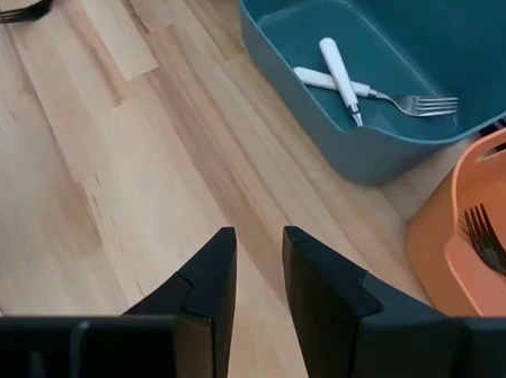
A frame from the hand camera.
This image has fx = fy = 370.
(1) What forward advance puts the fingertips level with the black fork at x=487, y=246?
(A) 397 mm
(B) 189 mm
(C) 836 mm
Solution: (B) 189 mm
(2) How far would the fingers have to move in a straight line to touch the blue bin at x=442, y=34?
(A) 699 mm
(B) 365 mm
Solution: (B) 365 mm
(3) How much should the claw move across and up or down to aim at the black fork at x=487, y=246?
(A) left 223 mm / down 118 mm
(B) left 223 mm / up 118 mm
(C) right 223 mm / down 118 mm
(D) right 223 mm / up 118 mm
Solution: (C) right 223 mm / down 118 mm
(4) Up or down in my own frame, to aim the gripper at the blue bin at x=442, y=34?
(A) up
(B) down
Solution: (A) up
